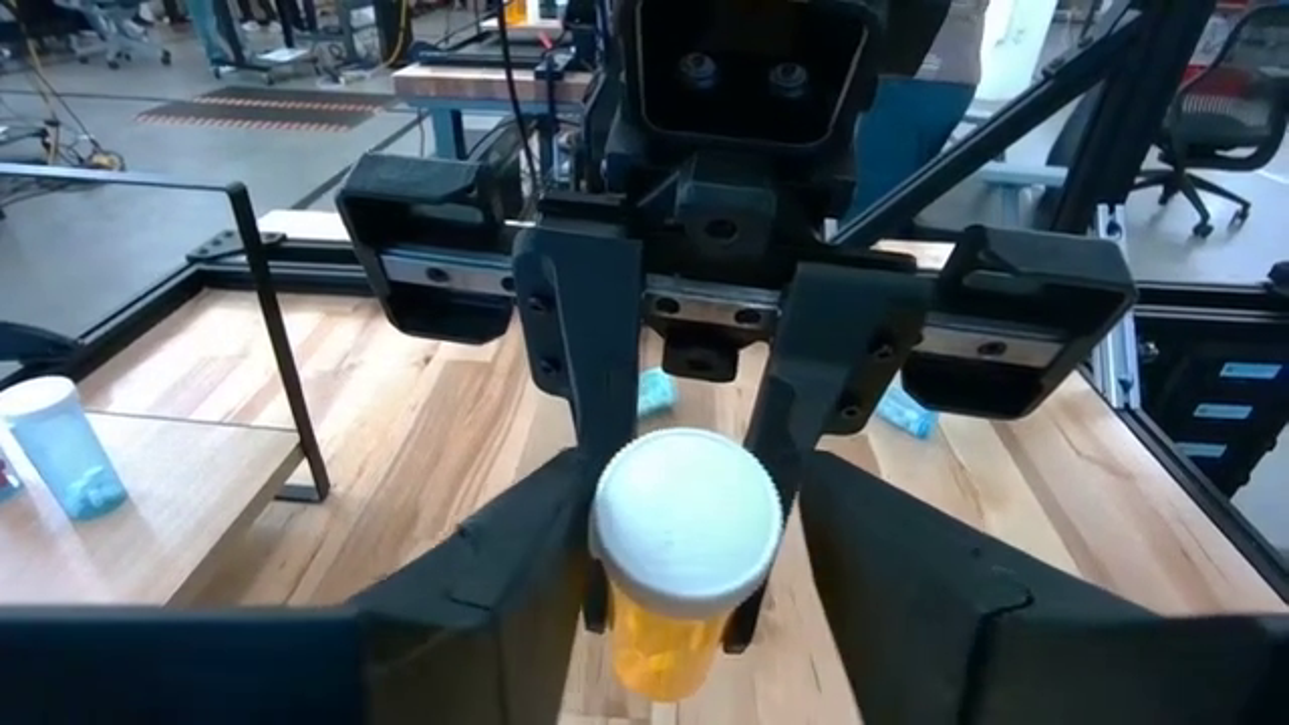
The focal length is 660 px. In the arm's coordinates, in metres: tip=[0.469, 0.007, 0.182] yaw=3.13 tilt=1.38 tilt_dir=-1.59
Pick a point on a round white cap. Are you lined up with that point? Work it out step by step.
Round white cap: at (37, 393)
Going straight down, the gripper lands: below the image
Error right in the image ≈ -0.261 m
Error up in the image ≈ 0.137 m
Image right, in the arm's axes = (cos(yaw), sin(yaw)) = (cos(3.13), sin(3.13)) = (-1.000, 0.012)
Image up, in the arm's axes = (-sin(yaw), cos(yaw)) = (-0.012, -1.000)
Move = error right · image right + error up · image up = -0.261 · (-1.000, 0.012) + 0.137 · (-0.012, -1.000) = (0.259, -0.140) m
Goal = tip + move = (0.469, 0.007) + (0.259, -0.140) = (0.728, -0.133) m
Distance to move = √(0.259² + (-0.140)²) = 0.294 m
Lined up (within 0.02 m)? 0.294 ≥ 0.02, so no
